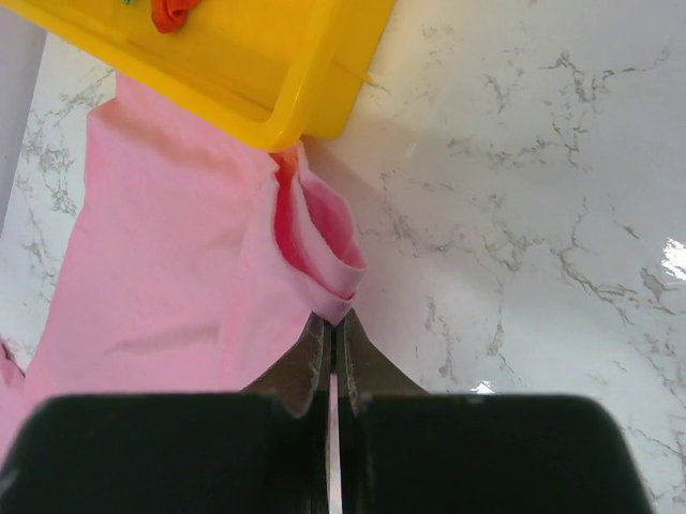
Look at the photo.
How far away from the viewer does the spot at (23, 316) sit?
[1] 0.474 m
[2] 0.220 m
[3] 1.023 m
1

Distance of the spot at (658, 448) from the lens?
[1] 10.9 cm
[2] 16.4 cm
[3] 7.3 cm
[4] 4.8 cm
2

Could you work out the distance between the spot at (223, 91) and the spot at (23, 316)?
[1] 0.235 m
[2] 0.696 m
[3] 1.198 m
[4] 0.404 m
4

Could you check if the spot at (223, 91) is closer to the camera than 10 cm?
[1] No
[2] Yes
1

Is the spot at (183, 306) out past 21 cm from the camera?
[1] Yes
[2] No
1

